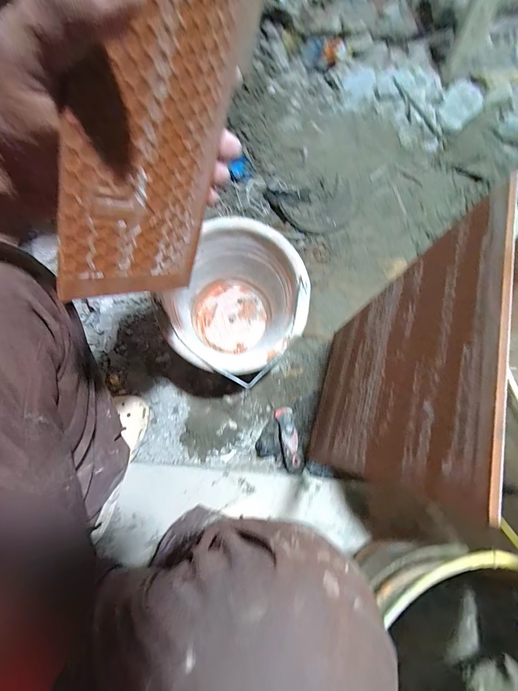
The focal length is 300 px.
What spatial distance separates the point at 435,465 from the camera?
210mm

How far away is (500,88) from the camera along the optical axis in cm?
79.8

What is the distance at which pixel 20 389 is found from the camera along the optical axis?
25.6 centimetres

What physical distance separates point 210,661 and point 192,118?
1.017ft

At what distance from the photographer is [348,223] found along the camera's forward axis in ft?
2.280

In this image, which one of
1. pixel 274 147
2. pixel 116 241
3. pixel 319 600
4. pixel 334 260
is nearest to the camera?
pixel 319 600

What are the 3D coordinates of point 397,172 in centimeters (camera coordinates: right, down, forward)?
(34.8, -43.5, 73.8)

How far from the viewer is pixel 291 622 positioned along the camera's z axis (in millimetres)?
137

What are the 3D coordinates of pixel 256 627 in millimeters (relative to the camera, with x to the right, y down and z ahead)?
(-1, 128, 138)

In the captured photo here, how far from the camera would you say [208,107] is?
205mm

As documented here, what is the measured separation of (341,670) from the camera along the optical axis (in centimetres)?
13.5

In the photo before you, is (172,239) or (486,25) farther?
(486,25)

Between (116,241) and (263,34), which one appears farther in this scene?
(263,34)

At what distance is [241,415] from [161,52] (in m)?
0.519

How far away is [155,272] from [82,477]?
329 millimetres

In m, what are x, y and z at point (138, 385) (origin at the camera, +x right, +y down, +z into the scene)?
(-0.241, 0.079, 0.600)

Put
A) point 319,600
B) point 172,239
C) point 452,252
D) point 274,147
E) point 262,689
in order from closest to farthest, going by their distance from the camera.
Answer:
1. point 262,689
2. point 319,600
3. point 172,239
4. point 452,252
5. point 274,147

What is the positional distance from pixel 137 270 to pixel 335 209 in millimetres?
611

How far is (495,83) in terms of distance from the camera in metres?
0.800

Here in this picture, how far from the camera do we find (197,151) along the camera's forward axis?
218 millimetres

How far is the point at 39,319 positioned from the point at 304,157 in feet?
2.386

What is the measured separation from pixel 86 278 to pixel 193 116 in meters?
0.133

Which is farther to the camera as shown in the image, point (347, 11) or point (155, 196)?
point (347, 11)
